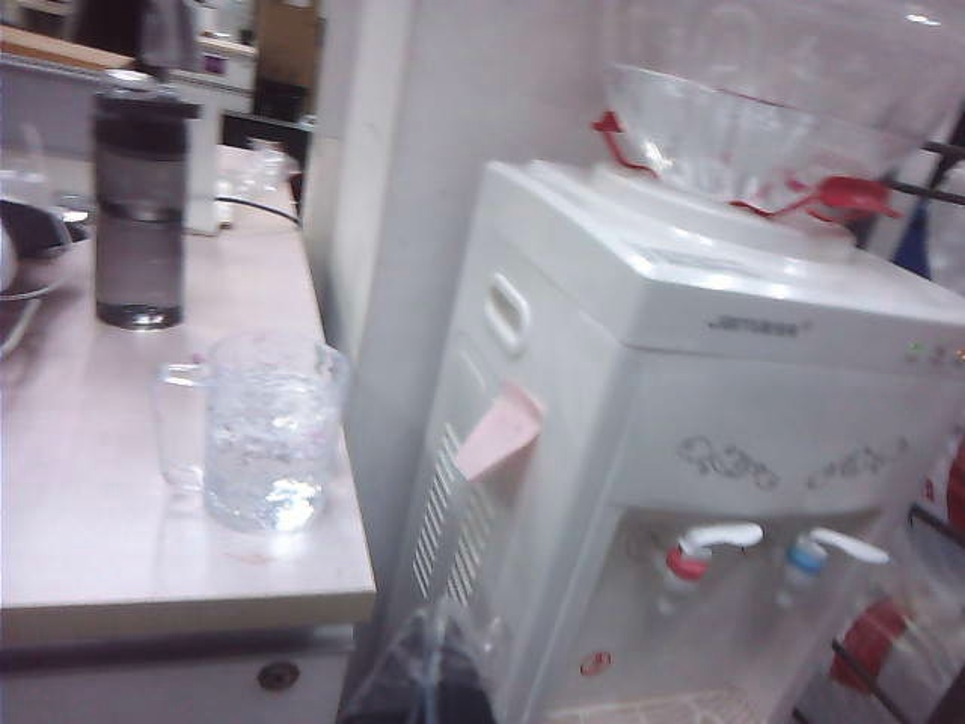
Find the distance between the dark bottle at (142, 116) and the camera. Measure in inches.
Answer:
I'd say 20.6 in.
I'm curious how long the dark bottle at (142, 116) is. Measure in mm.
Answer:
It's 206 mm long.
